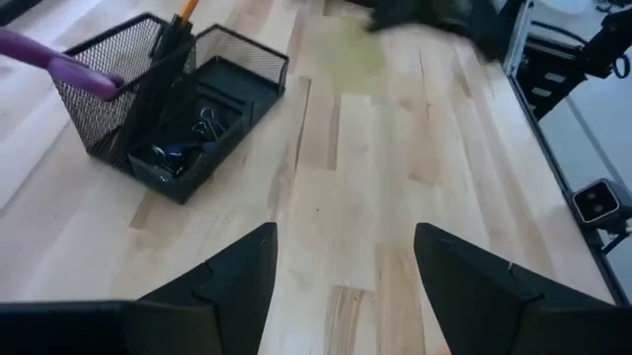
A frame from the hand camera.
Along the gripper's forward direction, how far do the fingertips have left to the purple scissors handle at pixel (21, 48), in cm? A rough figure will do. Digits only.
14

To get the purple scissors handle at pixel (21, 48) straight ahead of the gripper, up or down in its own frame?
up

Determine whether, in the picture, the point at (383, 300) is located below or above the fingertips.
below

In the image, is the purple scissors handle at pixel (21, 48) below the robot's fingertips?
no

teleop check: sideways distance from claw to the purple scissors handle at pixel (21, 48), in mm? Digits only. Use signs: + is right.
-219

